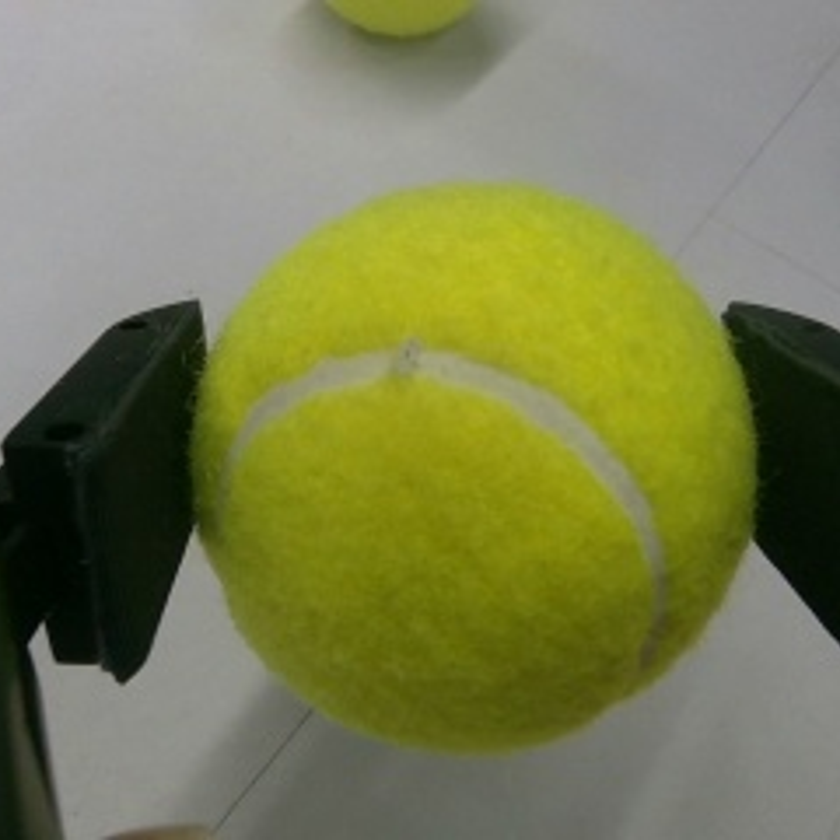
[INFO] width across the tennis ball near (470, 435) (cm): 6.5
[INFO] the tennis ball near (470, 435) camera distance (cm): 7.5
